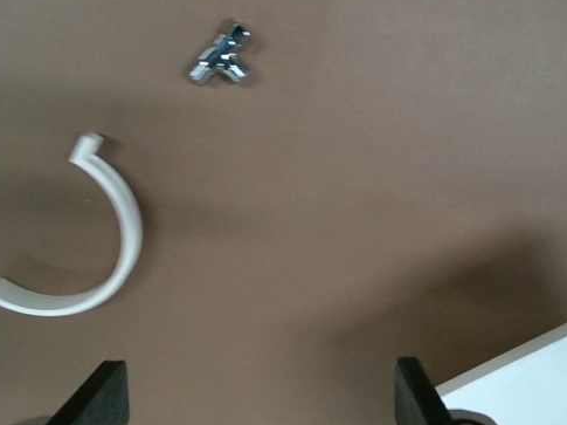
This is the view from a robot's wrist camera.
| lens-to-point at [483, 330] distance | 18.5 inches. |
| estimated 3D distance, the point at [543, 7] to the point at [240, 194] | 12.2 inches. |
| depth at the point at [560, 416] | 12.6 inches. |
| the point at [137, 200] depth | 16.2 inches. |
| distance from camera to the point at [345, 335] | 18.3 inches. |
